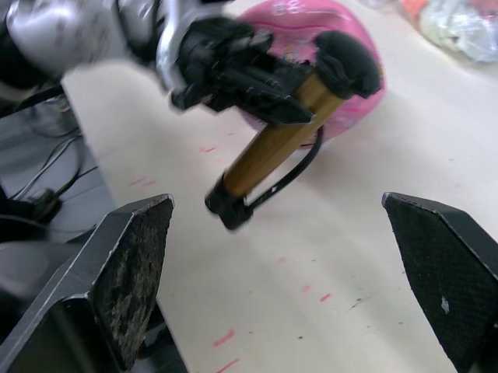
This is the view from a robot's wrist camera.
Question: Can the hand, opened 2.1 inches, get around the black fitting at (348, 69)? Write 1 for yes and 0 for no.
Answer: 1

